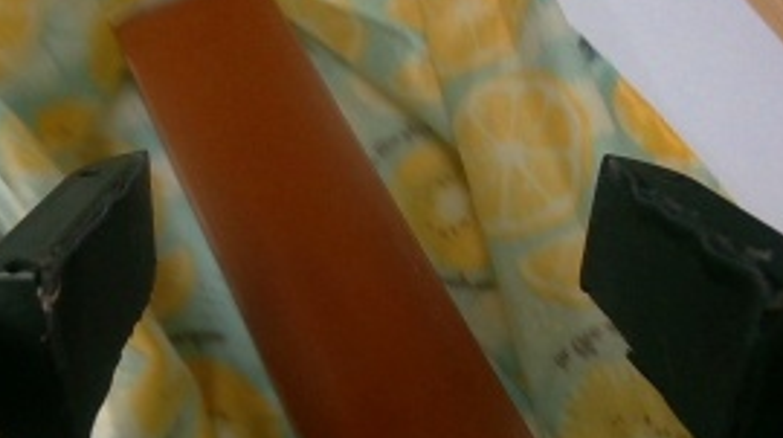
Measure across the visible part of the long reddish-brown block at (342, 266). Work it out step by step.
True span ≈ 4.6 cm
Opposite edges: (248, 322), (406, 229)
Span in the image = √((406 - 248)² + (322 - 229)²) = 183 px
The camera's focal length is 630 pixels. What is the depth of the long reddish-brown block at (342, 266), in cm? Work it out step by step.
Distance from the camera = focal length × true span / span in the image = 630 × 4.6 / 183 = 15.8 cm
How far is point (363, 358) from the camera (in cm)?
15.0
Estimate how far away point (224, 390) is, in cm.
19.5
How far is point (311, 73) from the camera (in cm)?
18.1
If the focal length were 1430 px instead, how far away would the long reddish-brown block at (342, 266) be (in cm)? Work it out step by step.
Distance from the camera = focal length × true span / span in the image = 1430 × 4.6 / 183 = 35.9 cm
